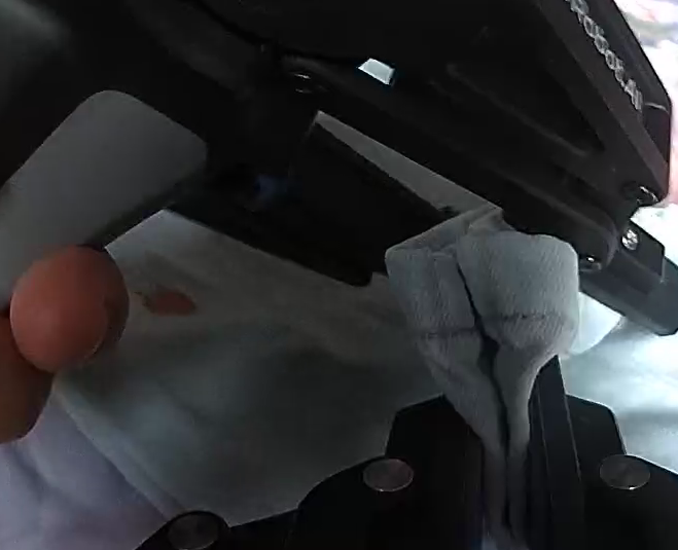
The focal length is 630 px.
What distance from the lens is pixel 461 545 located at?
70 millimetres

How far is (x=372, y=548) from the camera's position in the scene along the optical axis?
71 mm

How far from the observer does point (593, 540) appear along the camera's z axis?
0.069 m

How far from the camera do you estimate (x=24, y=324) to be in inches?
3.52

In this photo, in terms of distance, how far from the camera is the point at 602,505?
2.85 inches

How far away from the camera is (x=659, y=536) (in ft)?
0.203

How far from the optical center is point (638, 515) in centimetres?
6.7

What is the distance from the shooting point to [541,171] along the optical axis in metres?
0.078
